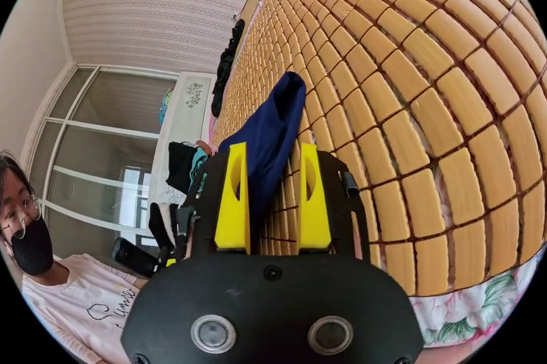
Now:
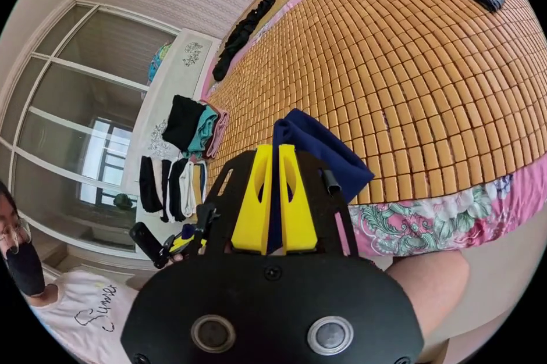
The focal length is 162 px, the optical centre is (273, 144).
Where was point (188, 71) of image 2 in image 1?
[193, 112]
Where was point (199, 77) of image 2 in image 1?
[204, 116]
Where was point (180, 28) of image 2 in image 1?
[179, 73]
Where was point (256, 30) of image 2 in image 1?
[234, 59]
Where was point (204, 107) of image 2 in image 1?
[195, 149]
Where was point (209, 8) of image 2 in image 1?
[198, 48]
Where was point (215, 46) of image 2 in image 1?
[213, 82]
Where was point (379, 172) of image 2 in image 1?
hidden
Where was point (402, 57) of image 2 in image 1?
[331, 30]
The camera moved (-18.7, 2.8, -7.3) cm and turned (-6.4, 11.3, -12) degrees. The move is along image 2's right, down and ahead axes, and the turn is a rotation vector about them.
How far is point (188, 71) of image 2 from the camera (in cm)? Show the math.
Same point in image 1: (193, 112)
Lens distortion: too large to triangulate
Depth ~ 146.0 cm
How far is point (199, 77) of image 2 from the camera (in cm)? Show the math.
Same point in image 1: (204, 116)
Lens distortion: too large to triangulate
Depth ~ 151.5 cm
